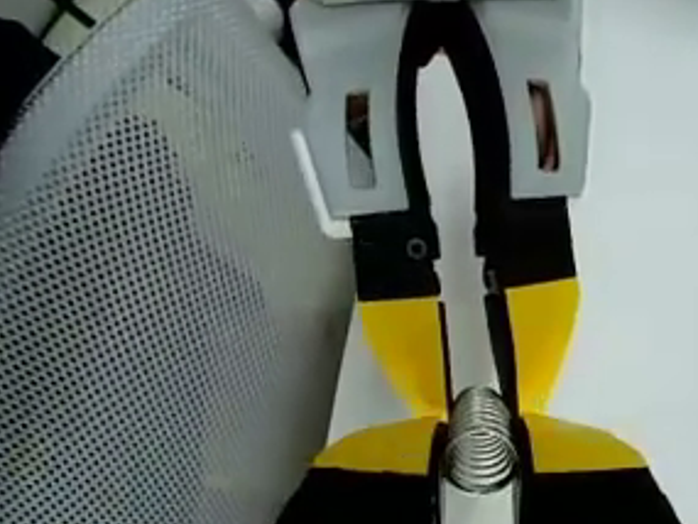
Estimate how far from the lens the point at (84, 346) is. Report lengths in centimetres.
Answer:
18.7
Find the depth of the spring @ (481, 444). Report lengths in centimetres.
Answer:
11.2
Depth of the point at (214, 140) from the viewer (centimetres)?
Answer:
22.2
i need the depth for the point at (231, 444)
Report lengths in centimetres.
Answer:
25.3
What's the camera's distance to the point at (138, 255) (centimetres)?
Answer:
20.3
